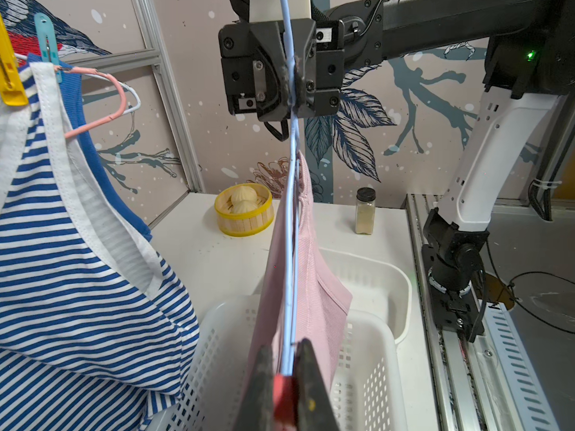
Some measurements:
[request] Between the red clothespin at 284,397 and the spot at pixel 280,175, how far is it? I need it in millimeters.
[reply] approx 827mm
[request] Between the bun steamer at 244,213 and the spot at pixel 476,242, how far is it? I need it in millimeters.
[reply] approx 479mm
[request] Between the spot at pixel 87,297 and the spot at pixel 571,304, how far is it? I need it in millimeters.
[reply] approx 717mm
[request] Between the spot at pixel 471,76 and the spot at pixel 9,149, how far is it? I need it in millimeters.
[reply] approx 790mm
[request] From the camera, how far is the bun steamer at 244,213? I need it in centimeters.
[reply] 67.5cm, roughly.
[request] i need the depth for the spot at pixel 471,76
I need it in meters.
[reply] 0.605m or so.
